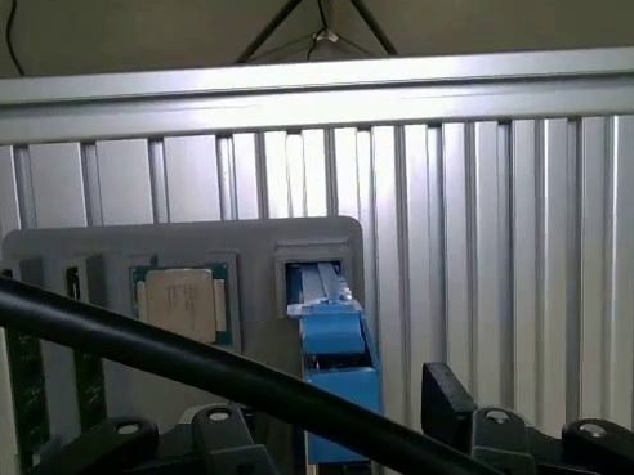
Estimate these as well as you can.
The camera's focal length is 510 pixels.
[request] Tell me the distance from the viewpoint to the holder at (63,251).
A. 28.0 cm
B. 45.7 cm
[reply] A
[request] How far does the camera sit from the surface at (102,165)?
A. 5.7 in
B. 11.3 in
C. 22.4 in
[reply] B
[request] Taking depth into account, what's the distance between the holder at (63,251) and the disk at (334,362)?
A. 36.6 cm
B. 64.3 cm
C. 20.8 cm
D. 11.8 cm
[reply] C
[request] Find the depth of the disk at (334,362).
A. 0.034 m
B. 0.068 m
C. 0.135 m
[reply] C
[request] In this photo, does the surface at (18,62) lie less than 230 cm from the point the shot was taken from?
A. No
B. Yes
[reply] B
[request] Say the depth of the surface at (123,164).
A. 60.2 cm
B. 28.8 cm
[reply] B
